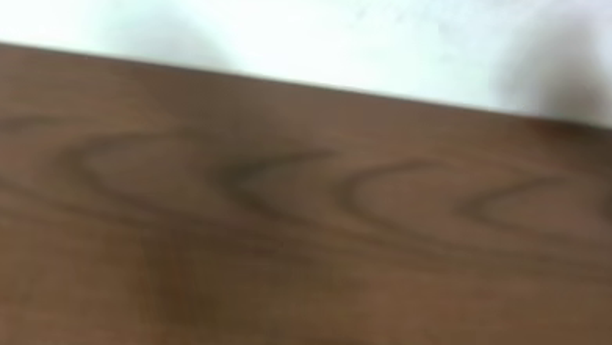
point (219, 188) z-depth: 37cm
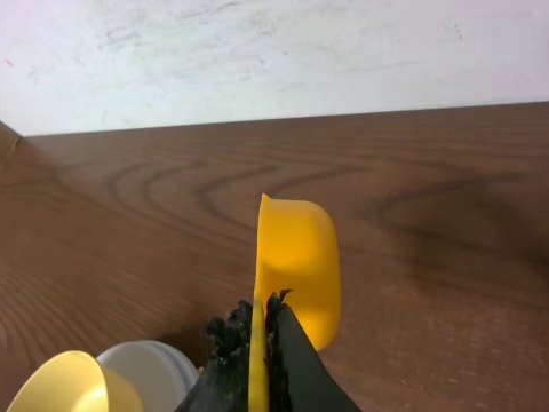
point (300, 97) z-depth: 38cm
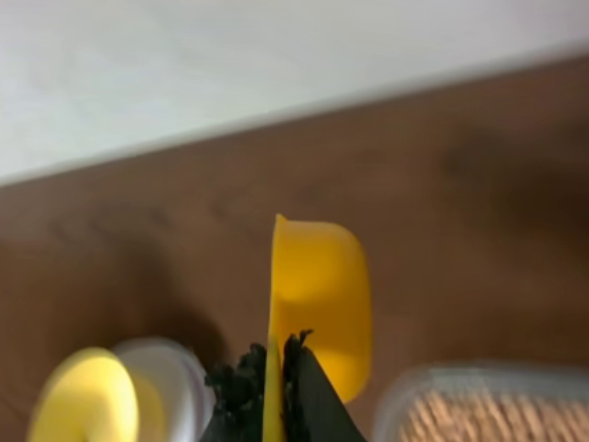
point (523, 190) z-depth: 36cm
